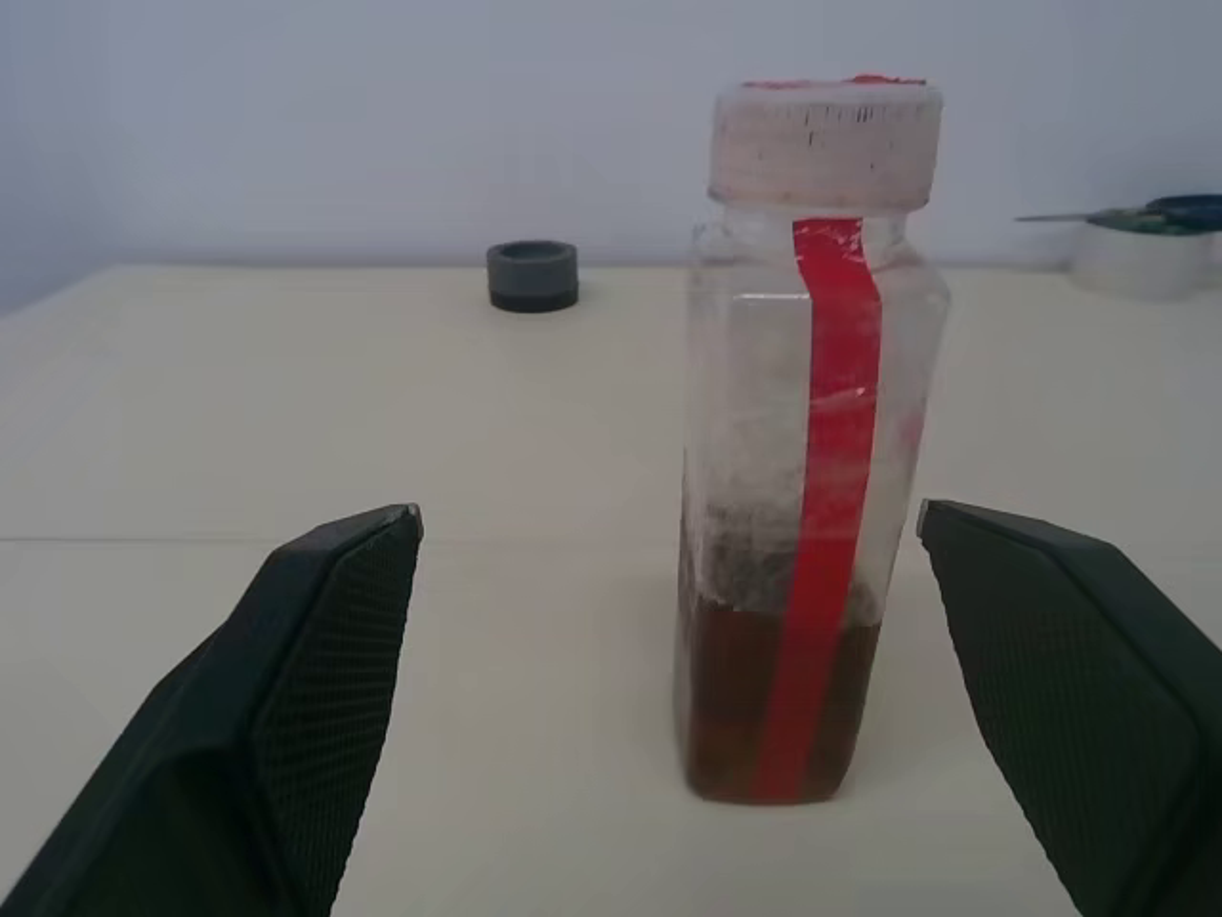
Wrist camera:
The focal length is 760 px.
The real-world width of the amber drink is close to 4 cm.
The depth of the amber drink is 17 cm.
